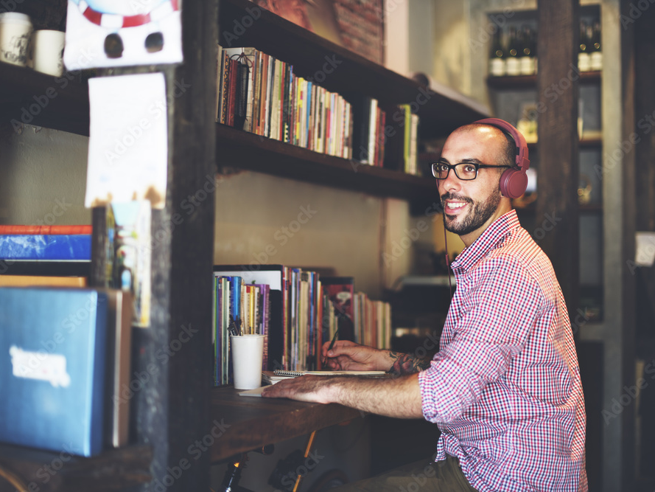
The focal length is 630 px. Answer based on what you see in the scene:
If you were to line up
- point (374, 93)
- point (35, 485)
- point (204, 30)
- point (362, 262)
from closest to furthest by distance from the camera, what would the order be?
point (35, 485) → point (204, 30) → point (374, 93) → point (362, 262)

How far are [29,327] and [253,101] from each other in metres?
1.06

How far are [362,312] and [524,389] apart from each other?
109cm

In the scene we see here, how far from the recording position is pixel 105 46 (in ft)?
3.68

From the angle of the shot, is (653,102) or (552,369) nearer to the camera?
(552,369)

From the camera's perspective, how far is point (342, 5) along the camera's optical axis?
122 inches

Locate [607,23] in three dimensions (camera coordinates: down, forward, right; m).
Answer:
(-1.39, 3.89, 1.76)

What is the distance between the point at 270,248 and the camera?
2.60 m

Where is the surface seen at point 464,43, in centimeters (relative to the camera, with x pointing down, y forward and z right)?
(-137, 423, 93)

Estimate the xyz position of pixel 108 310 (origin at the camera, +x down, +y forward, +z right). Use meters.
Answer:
(0.11, 1.05, -0.36)

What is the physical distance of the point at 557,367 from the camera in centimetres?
153

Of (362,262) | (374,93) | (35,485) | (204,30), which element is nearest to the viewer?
(35,485)

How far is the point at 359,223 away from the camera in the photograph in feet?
10.7

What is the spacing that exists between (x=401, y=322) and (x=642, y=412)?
2.06 m

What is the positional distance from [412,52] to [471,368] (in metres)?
2.83

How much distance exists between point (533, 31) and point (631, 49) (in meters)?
0.65

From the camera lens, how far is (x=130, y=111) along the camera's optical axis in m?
1.11

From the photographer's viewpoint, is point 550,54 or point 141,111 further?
point 550,54

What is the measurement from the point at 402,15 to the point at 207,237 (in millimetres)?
2917

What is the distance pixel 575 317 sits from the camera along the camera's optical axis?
91.6 inches

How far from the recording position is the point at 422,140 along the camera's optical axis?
3.54 metres

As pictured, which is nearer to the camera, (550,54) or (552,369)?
(552,369)

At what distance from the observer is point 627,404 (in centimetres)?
384
